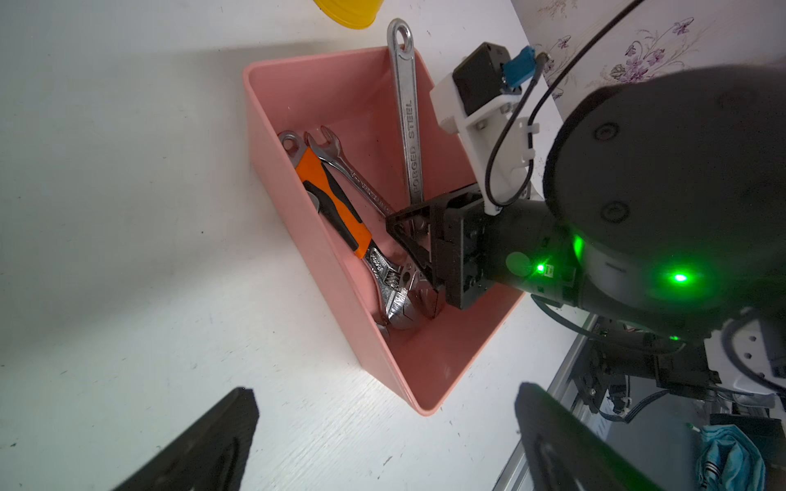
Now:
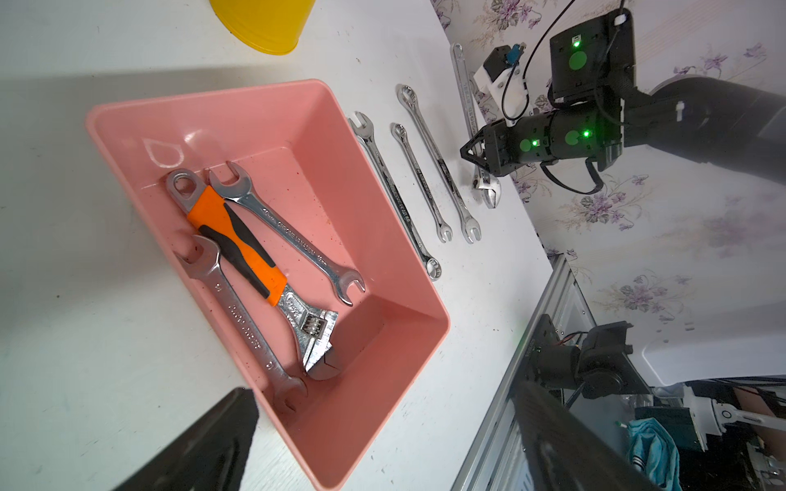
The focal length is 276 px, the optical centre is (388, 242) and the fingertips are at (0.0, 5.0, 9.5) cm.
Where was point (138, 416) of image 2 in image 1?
[259, 337]
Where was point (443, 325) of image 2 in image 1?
[513, 298]
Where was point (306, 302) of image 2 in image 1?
[387, 258]
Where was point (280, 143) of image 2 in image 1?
[363, 111]
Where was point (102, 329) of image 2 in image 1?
[233, 263]
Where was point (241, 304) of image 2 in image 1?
[336, 252]
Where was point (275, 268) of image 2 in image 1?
[362, 224]
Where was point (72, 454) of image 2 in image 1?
[216, 358]
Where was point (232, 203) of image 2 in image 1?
[326, 163]
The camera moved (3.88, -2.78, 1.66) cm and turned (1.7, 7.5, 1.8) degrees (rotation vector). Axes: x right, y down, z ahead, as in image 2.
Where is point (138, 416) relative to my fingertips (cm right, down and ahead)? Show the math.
In image 1: (259, 337)
Lens distortion: small
Without the rotation = (259, 337) rotated by (-1.7, -7.5, -1.8) degrees = (214, 359)
Shift in x = 214 - 138 = 76 px
Pixels from centre = 214 - 388 = -174 px
Depth = (focal length * move right - pixels from centre * move ahead) / shift = (276 * 3.88 - (-174) * 1.66) / 76 = (1070.88 - (-288.84)) / 76 = 1359.72 / 76 = 17.9 cm
Right of the camera ≈ -16.3 cm
Down from the camera ≈ 10.6 cm
Offset = (right, down, depth) - fingertips = (-16.3, 10.6, 17.9) - (0.0, 5.0, 9.5) = (-16.3, 5.6, 8.4) cm
Between the fingers? no
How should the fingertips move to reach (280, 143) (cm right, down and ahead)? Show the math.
In image 1: (363, 111)
Lens distortion: small
Without the rotation = (363, 111) rotated by (-1.7, -7.5, -1.8) degrees = (322, 120)
Shift in x = 322 - 280 = 42 px
Pixels from centre = 322 - 388 = -66 px
Depth = (focal length * move right - pixels from centre * move ahead) / shift = (276 * 3.88 - (-66) * 1.66) / 42 = (1070.88 - (-109.56)) / 42 = 1180.44 / 42 = 28.1 cm
Right of the camera ≈ -11.0 cm
Down from the camera ≈ -9.4 cm
Offset = (right, down, depth) - fingertips = (-11.0, -9.4, 28.1) - (0.0, 5.0, 9.5) = (-11.0, -14.4, 18.6) cm
Between the fingers? no
